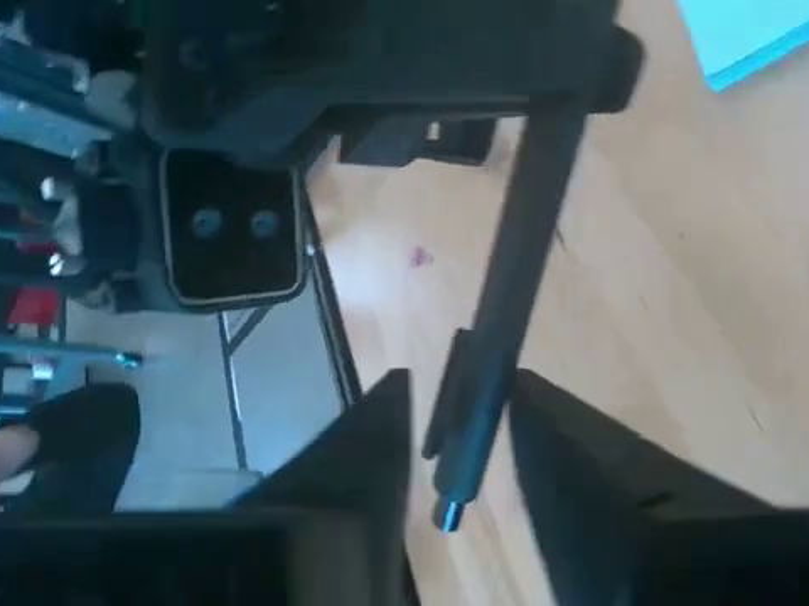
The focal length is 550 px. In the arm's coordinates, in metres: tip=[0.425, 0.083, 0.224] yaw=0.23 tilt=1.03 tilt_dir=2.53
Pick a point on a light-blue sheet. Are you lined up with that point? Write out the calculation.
Light-blue sheet: at (749, 32)
Spot straight below the gripper: (474, 394)
Offset right in the image ≈ 0.021 m
Offset up in the image ≈ 0.210 m
Image right, in the arm's axes = (cos(yaw), sin(yaw)) = (cos(0.23), sin(0.23)) = (0.974, 0.228)
Image up, in the arm's axes = (-sin(yaw), cos(yaw)) = (-0.228, 0.974)
Move = offset right × image right + offset up × image up = 0.021 × (0.974, 0.228) + 0.210 × (-0.228, 0.974) = (-0.027, 0.209) m
New position = tip + move = (0.425, 0.083) + (-0.027, 0.209) = (0.398, 0.292) m
Distance to move = √((-0.027)² + 0.209²) = 0.211 m
Lined up (within 0.02 m)? 0.211 ≥ 0.02, so no
